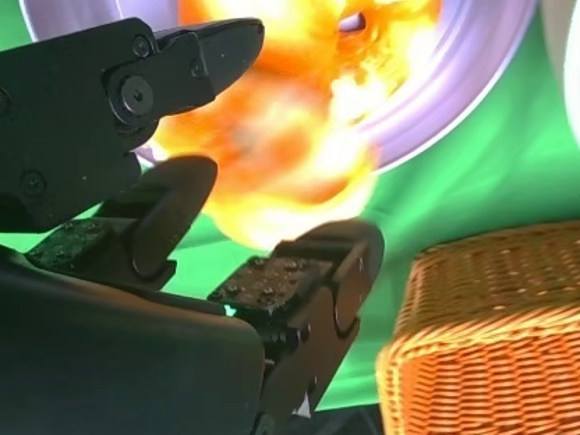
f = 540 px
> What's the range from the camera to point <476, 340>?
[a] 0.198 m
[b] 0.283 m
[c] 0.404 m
b
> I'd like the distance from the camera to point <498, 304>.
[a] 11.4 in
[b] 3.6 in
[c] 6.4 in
a
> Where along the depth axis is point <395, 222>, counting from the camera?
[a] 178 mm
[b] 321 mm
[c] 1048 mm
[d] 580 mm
b
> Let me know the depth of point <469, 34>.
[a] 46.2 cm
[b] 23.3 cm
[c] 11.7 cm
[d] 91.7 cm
b
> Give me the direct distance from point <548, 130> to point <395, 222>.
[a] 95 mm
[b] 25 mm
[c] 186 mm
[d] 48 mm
a
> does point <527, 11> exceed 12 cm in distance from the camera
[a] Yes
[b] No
a
